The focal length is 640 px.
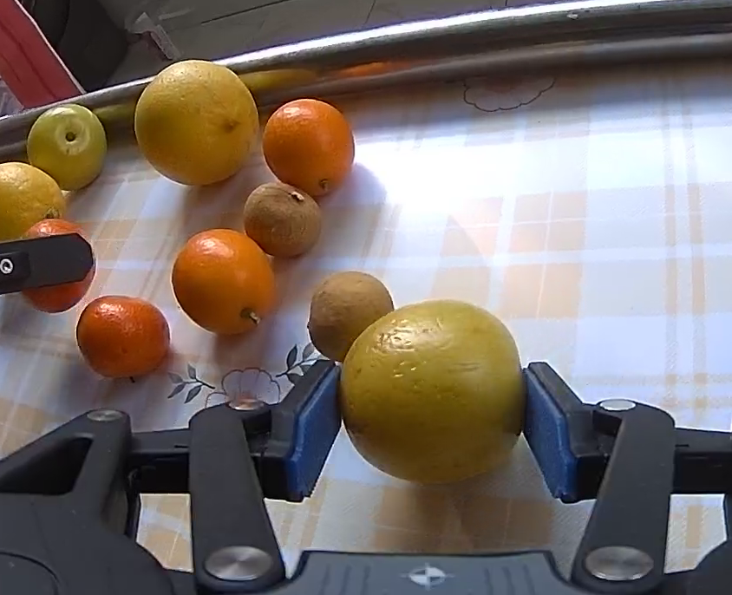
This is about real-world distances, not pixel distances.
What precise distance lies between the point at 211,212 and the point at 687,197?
195 mm

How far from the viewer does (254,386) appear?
219mm

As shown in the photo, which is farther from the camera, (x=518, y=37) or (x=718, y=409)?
(x=518, y=37)

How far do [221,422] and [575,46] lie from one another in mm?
200

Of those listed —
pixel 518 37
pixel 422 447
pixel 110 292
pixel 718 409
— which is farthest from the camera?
pixel 110 292

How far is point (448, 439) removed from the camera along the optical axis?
12.5cm

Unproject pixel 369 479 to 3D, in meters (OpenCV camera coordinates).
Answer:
(0.000, 0.053, 0.184)

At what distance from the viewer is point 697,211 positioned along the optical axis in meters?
0.182

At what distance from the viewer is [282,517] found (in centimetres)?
18.9

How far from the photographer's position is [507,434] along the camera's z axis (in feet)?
0.424

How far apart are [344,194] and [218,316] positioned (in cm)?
7.1

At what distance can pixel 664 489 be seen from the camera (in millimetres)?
71

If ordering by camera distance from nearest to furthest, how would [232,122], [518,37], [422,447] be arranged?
[422,447] < [518,37] < [232,122]

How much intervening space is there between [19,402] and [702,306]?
0.280 metres

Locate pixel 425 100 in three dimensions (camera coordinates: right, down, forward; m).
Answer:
(0.024, -0.082, 0.261)

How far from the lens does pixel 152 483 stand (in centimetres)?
9.3

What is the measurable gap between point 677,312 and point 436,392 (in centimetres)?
8.8

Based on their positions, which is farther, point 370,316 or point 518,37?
point 518,37

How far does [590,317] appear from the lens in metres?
0.181

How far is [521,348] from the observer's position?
0.185 metres

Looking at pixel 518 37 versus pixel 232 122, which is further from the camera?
pixel 232 122

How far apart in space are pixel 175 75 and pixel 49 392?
14.9 centimetres

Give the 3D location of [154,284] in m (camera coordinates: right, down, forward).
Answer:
(-0.091, -0.004, 0.270)
